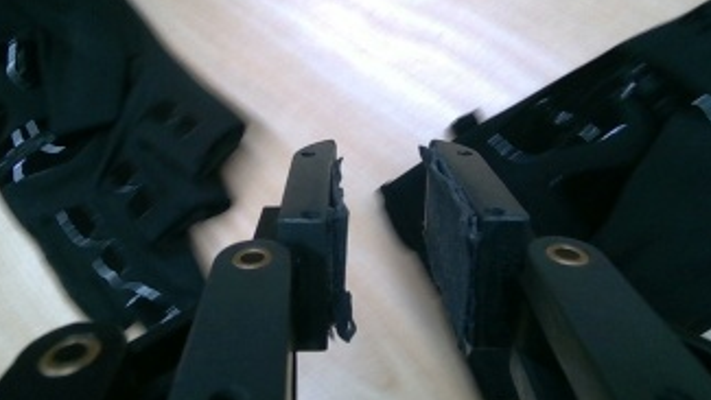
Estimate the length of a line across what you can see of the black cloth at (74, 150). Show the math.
Actual size ≈ 9.2 cm
Endpoints: (8, 205), (179, 65)
Size in the image = √((179 − 8)² + (205 − 65)²) = 221 px
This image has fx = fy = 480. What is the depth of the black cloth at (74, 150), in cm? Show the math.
Distance from the camera = focal length × actual size / size in the image = 480 × 9.2 / 221 = 20.0 cm
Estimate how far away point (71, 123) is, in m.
0.20
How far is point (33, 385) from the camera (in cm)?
5.1
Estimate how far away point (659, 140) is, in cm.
16.3
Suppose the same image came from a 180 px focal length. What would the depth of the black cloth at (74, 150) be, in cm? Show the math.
Distance from the camera = focal length × actual size / size in the image = 180 × 9.2 / 221 = 7.5 cm
